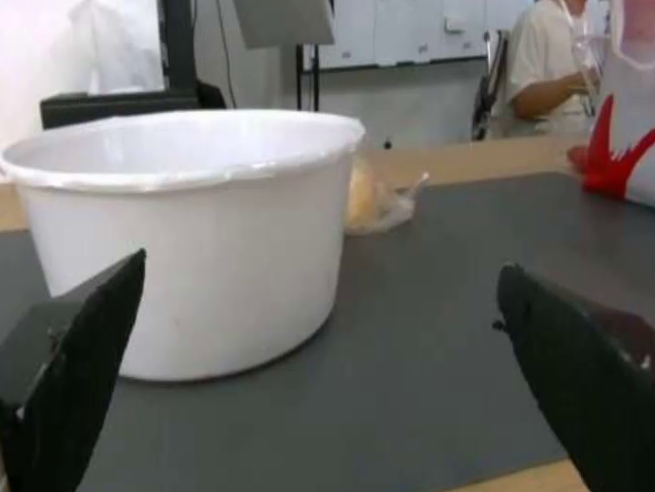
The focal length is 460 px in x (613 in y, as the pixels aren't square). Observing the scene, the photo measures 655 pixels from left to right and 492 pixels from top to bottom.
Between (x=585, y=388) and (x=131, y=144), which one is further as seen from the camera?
(x=131, y=144)

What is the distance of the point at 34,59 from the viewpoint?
660 millimetres

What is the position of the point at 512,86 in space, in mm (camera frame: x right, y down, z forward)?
(787, -510, 2095)

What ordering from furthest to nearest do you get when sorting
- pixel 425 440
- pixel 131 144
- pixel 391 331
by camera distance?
pixel 131 144, pixel 391 331, pixel 425 440

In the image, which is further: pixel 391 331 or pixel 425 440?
pixel 391 331

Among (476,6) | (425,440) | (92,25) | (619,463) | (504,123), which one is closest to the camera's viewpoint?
(619,463)

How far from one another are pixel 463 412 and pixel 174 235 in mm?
162

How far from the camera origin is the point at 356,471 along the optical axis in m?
0.205

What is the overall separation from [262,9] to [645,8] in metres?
1.660

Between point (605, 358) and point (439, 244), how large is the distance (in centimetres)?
34.9

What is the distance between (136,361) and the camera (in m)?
0.251

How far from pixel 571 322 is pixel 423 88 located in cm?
340.6

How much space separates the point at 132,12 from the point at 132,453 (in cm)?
55.5

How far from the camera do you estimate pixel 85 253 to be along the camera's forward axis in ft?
0.742

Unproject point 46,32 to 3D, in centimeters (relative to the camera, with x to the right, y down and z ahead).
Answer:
(-41.8, -23.8, 65.9)

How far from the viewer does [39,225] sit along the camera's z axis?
234 millimetres

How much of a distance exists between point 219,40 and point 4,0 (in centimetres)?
230.5

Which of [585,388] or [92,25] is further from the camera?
[92,25]

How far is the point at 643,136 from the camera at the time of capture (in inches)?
19.88

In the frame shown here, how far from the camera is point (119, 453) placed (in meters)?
0.208

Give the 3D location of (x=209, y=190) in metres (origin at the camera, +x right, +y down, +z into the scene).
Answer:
(-0.057, -0.020, 0.220)

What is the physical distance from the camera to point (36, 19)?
2.139 feet

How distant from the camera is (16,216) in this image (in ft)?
1.720
